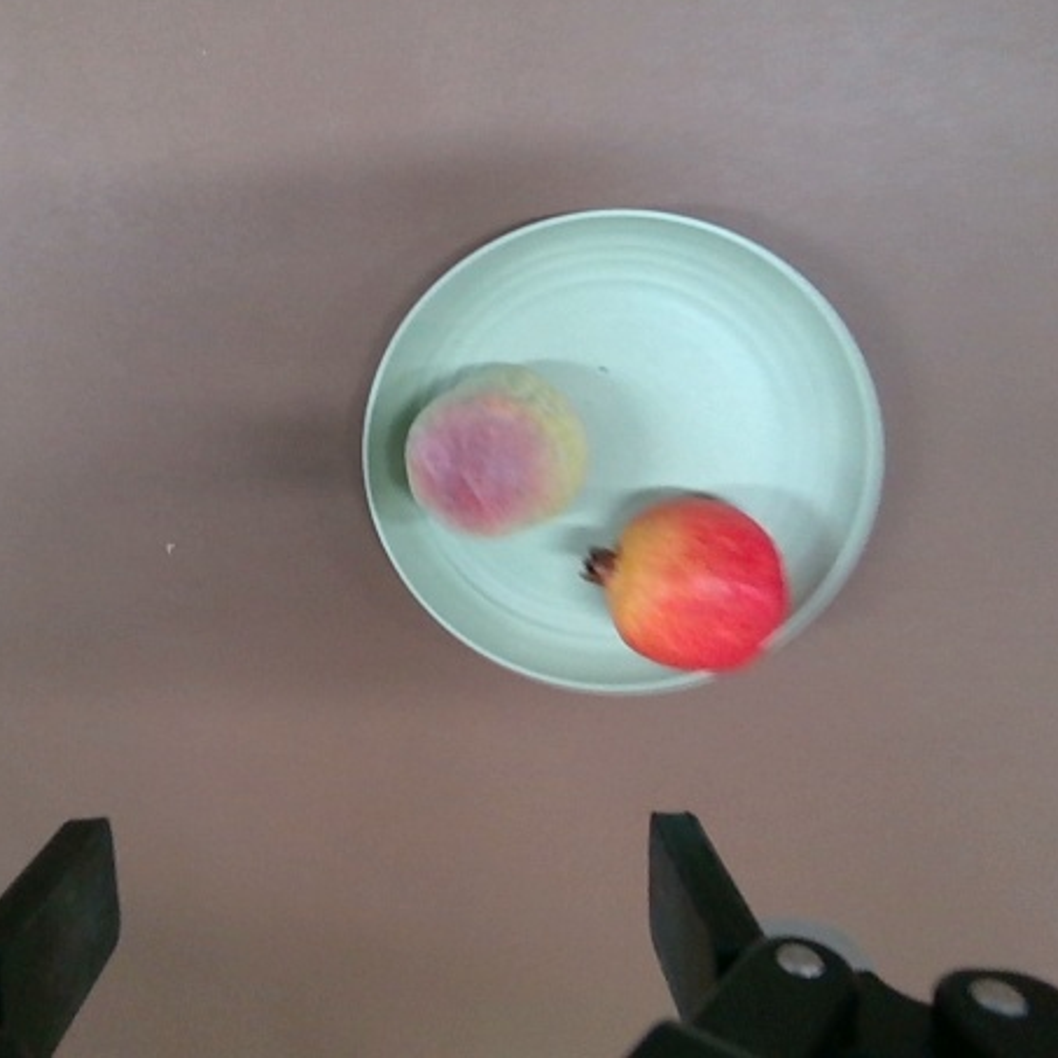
Is the apple more than 20 cm in width? Reply YES or NO.
NO.

Image question: is the apple up or down from the plate at (718, 360)?
Down.

